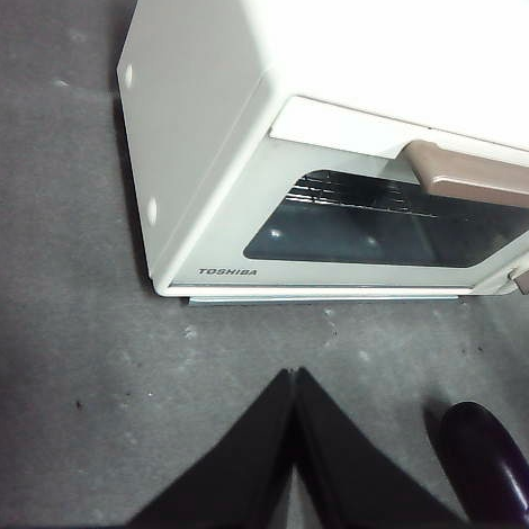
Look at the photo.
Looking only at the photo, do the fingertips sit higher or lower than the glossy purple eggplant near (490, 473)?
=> The fingertips are higher in the photo.
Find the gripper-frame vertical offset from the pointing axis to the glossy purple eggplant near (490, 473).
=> The gripper's vertical error to the glossy purple eggplant near (490, 473), expressed in its own frame, is 0.19 m down.
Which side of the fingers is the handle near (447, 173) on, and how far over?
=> The left/right gap between the gripper fingers and the handle near (447, 173) measures 0.07 m right.
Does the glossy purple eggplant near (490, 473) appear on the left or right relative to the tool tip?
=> Relative to the end effector, the glossy purple eggplant near (490, 473) falls on the right.
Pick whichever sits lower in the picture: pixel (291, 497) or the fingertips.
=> In the picture, pixel (291, 497) appears lower than the fingertips.
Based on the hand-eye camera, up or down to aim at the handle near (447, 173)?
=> As shown by the wrist cam, the gripper reaches the handle near (447, 173) in aim by moving up.
